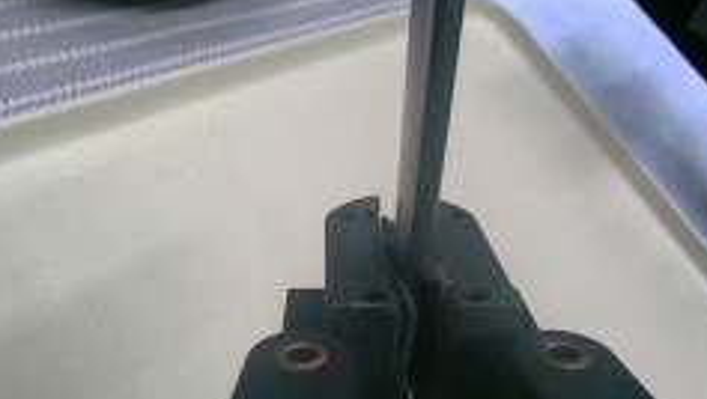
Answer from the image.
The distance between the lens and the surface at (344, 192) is 0.253 metres.
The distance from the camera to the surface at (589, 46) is 0.461 metres.
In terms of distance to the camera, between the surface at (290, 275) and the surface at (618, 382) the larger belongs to the surface at (290, 275).
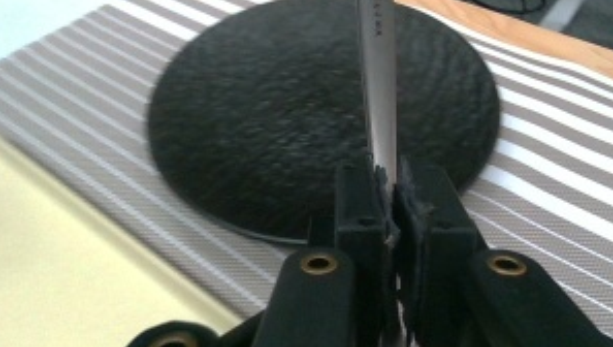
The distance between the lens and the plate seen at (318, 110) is 0.279 metres.
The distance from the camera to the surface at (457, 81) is 0.272 metres.
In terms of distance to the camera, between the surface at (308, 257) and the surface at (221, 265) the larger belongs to the surface at (221, 265).
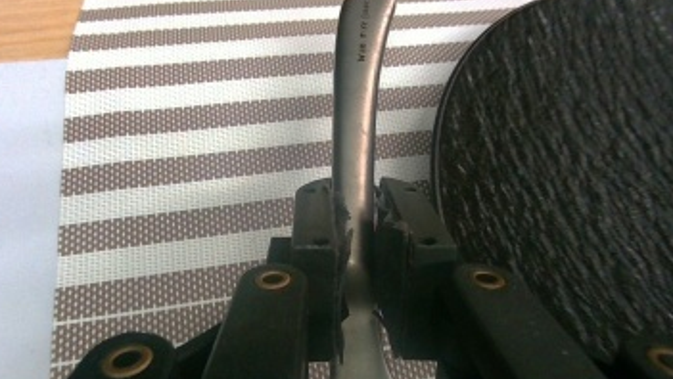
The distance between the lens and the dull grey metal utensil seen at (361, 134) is 0.102 metres.
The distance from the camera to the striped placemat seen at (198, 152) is 0.161 metres.
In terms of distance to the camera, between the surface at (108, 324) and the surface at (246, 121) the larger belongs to the surface at (246, 121).
